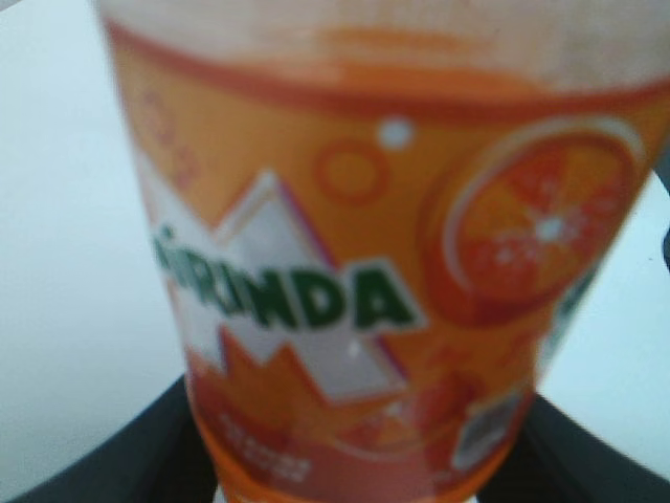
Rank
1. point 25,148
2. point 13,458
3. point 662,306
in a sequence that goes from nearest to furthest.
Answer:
point 13,458
point 662,306
point 25,148

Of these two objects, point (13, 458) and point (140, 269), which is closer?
point (13, 458)

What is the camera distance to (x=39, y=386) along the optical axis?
0.673 feet

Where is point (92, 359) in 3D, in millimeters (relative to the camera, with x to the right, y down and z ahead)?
(-100, 52, 214)

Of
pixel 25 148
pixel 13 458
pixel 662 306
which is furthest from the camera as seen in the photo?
pixel 25 148

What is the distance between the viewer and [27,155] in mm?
315

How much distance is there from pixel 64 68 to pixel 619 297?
0.378 m

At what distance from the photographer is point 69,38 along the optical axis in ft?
1.208

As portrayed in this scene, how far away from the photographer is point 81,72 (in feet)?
1.211

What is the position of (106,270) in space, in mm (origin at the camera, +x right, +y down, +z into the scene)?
(-111, 18, 251)

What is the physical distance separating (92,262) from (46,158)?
0.332ft

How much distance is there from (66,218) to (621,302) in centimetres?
28.4

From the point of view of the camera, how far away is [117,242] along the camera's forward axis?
26.6cm

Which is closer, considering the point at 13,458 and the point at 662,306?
the point at 13,458

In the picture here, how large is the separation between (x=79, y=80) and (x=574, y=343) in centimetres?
35.6

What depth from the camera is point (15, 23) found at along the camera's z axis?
36.1 centimetres

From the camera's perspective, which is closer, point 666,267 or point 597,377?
point 597,377

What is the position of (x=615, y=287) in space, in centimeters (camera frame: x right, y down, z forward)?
(13.6, 2.6, 25.2)

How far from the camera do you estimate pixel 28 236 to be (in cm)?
26.6

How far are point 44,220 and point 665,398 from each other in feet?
0.998

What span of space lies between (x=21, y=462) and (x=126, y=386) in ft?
0.136

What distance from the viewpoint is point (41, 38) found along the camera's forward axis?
1.205ft

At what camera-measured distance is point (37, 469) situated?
18.1cm
